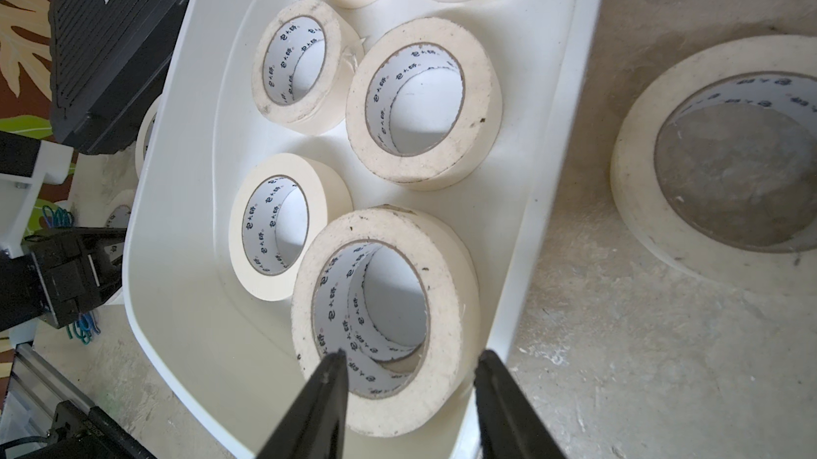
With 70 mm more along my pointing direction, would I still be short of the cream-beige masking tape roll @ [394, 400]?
No

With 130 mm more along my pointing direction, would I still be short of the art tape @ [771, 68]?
No

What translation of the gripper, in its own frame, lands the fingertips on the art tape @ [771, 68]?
173 mm right; 62 mm up; 103 mm forward

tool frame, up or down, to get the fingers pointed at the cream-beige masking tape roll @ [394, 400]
Down

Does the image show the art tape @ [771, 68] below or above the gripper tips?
Above

